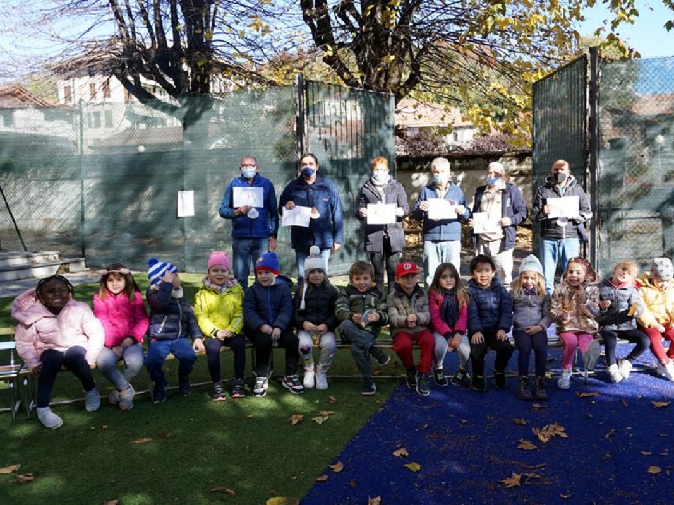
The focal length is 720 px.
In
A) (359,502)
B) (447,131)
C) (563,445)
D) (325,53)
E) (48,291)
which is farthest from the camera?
(447,131)

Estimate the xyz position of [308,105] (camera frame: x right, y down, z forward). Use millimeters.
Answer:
(-464, -2414, 11745)

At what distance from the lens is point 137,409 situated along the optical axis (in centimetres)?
575

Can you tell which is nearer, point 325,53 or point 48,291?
point 48,291

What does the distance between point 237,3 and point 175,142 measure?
540cm

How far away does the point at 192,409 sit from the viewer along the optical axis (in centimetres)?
574

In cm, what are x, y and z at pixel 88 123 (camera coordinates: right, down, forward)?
(-474, -247, 1378)

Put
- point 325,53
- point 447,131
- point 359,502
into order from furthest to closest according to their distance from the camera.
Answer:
point 447,131 → point 325,53 → point 359,502

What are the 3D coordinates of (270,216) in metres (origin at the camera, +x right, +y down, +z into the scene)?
(-0.80, -0.43, 8.61)

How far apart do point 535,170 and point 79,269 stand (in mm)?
8675

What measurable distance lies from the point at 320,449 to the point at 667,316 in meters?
3.49

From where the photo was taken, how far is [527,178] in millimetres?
18725

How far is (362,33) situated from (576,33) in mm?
4668

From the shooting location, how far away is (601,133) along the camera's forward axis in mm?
10439

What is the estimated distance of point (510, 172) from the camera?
1875cm

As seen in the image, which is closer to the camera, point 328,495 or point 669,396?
point 328,495

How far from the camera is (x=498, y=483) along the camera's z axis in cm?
424

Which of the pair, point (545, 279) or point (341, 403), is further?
point (545, 279)

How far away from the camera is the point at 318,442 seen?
4960 millimetres

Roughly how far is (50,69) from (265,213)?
11.9 metres

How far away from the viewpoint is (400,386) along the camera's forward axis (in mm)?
6268

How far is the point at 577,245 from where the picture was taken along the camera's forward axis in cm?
864

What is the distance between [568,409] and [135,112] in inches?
401
